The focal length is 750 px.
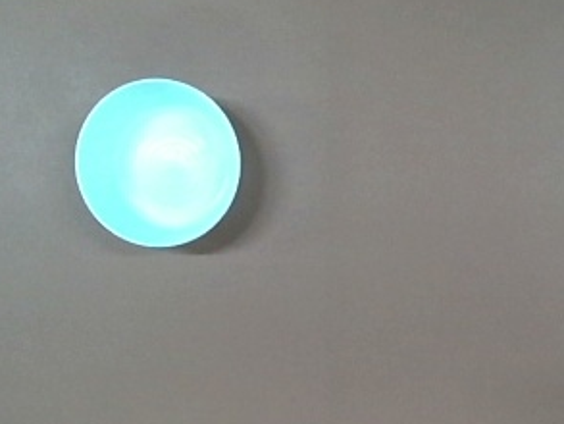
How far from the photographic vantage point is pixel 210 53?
1.939 ft

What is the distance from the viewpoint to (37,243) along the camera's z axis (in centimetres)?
60.8

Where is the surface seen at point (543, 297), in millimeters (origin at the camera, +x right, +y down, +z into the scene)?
(201, 65, 553)

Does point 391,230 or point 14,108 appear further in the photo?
point 14,108

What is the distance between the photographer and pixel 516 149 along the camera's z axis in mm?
558

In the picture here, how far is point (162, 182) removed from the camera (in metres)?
0.588

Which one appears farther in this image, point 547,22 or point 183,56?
point 183,56

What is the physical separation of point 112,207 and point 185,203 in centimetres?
5.4

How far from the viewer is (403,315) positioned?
1.862 feet

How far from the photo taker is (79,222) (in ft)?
1.980

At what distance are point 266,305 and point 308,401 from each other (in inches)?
3.26

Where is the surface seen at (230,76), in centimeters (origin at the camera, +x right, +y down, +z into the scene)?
(-3.8, -10.2, 58.9)

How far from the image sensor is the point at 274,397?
0.580m

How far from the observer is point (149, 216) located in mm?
588

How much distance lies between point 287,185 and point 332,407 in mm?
176

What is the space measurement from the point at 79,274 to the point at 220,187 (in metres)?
0.134

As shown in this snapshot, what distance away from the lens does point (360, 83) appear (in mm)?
575

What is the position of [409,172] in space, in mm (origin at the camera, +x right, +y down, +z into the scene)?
(97, -30, 569)

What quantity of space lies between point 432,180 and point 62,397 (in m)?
0.340

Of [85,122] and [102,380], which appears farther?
[102,380]

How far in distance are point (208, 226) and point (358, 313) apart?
133mm
